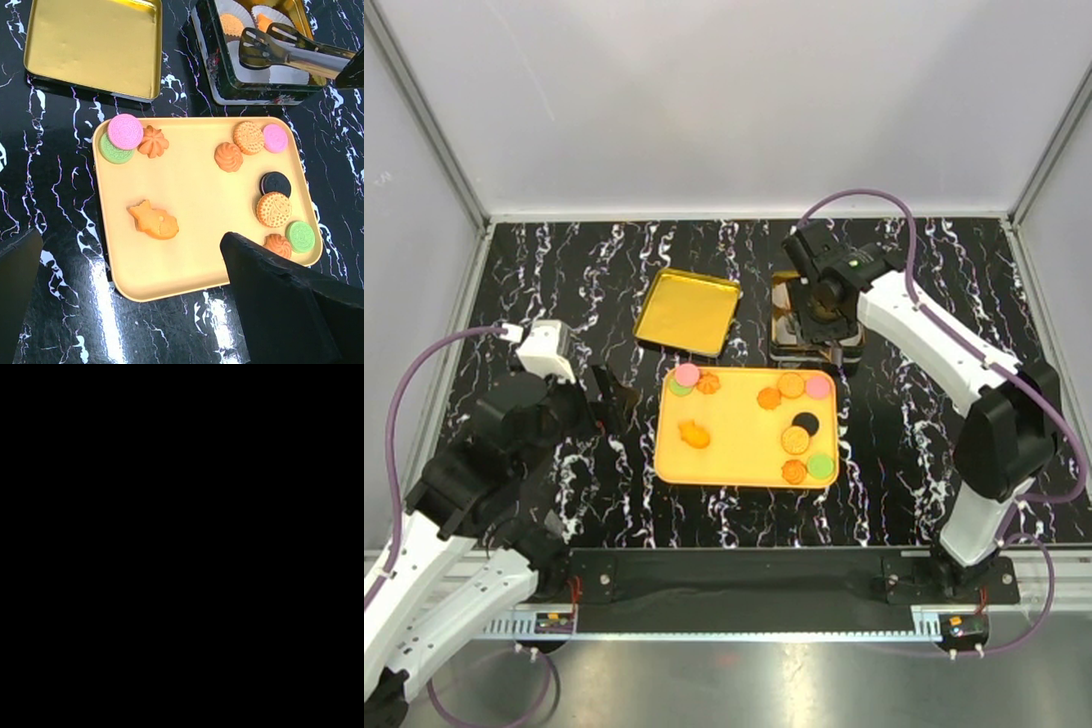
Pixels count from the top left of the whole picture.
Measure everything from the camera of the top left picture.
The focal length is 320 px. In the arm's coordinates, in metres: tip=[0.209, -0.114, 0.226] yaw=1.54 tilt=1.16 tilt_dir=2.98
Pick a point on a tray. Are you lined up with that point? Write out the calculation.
Tray: pixel (200, 213)
Where the gripper would land if it went straight down: (74, 267)
Error right in the image ≈ 0.156 m
Error up in the image ≈ 0.074 m
Image right, in the arm's axes = (cos(yaw), sin(yaw)) = (cos(1.54), sin(1.54)) = (0.031, 1.000)
Image up, in the arm's axes = (-sin(yaw), cos(yaw)) = (-1.000, 0.031)
Move = error right · image right + error up · image up = 0.156 · (0.031, 1.000) + 0.074 · (-1.000, 0.031) = (-0.069, 0.158) m
New position = tip + move = (0.209, -0.114) + (-0.069, 0.158) = (0.140, 0.044) m
Distance to move = √((-0.069)² + 0.158²) = 0.172 m
Lined up (within 0.02 m)? 0.172 ≥ 0.02, so no
